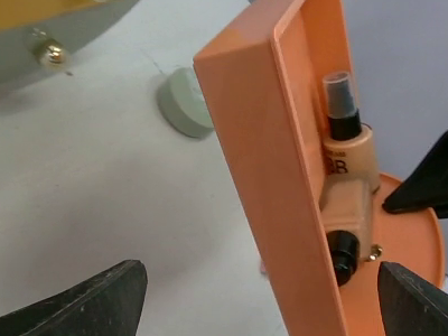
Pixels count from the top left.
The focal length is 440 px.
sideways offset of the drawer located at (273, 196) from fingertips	right by 0.005 m
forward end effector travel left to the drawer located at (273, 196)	0.032 m
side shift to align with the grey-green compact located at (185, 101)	left by 0.092 m
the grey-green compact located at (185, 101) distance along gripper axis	0.312 m
